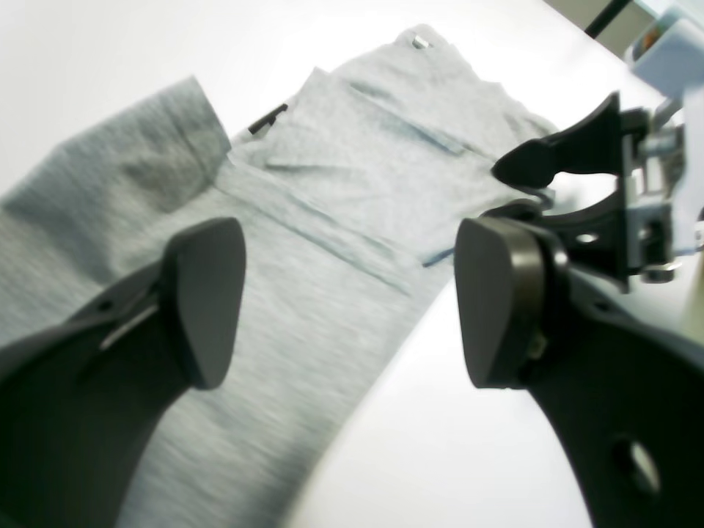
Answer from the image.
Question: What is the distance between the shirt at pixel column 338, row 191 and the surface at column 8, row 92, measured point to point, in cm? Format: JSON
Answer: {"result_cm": 19.0}

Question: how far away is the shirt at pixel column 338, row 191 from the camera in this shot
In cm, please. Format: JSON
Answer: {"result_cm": 24.5}

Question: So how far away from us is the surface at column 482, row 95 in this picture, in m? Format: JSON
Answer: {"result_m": 0.307}

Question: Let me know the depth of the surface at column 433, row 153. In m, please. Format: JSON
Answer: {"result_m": 0.275}

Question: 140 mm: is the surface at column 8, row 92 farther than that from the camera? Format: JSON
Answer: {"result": true}

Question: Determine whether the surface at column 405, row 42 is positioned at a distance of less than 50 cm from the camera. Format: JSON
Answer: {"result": true}

